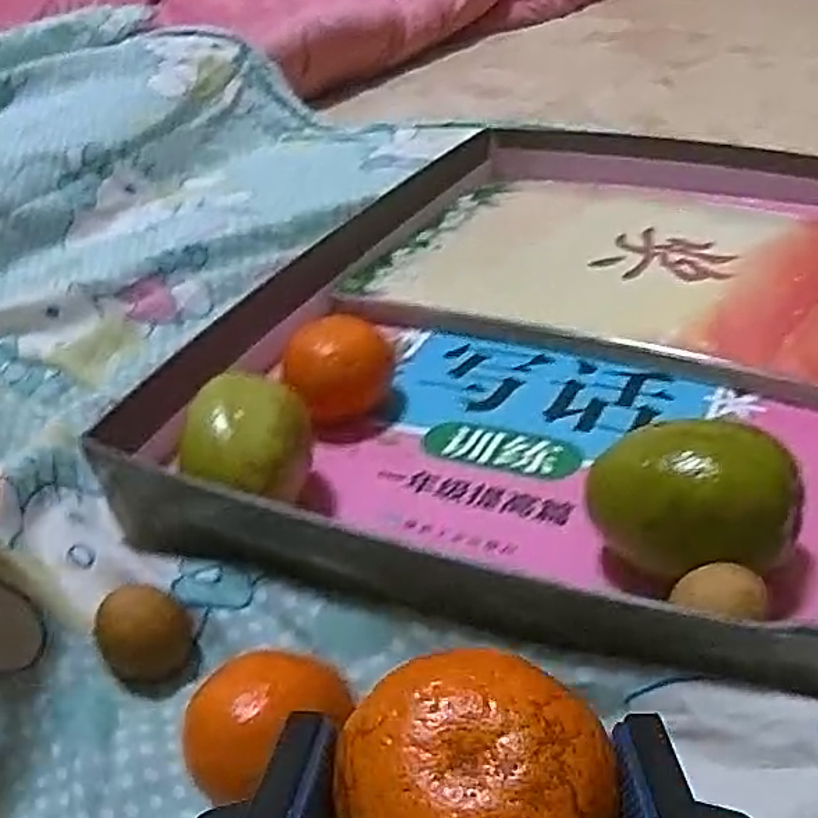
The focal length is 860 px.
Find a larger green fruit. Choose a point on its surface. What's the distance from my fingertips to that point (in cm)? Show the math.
Where the fingertips would meet: at (490, 752), depth ≈ 12.9 cm
Larger green fruit: at (679, 495), depth ≈ 19.3 cm
Forward = object depth - fingertip depth = 19.3 - 12.9 = 6.4 cm
Right of the fingertips ≈ 4.4 cm
Down from the fingertips ≈ -4.1 cm
Total distance = sqrt(forward^2 + right^2 + down^2) = sqrt(6.4^2 + 4.4^2 + (-4.1)^2) = 8.8 cm
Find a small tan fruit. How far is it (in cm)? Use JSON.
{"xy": [146, 633], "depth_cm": 20.6}
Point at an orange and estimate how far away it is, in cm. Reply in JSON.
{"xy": [479, 790], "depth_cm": 10.0}
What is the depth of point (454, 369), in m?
0.302
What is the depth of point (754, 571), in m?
0.192
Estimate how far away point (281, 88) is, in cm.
56.5
